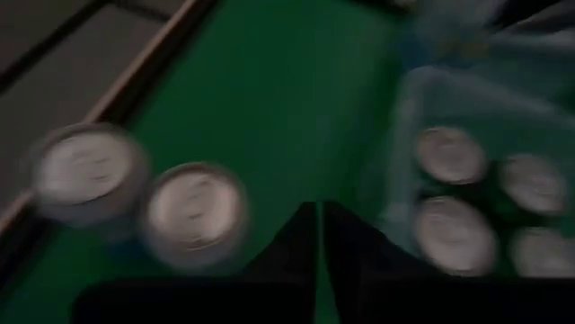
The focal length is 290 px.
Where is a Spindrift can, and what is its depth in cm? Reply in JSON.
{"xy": [91, 170], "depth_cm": 16.9}
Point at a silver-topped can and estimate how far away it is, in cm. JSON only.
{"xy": [542, 250], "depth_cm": 20.1}
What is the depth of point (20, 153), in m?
1.106
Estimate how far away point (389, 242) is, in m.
0.071
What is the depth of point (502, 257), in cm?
19.9
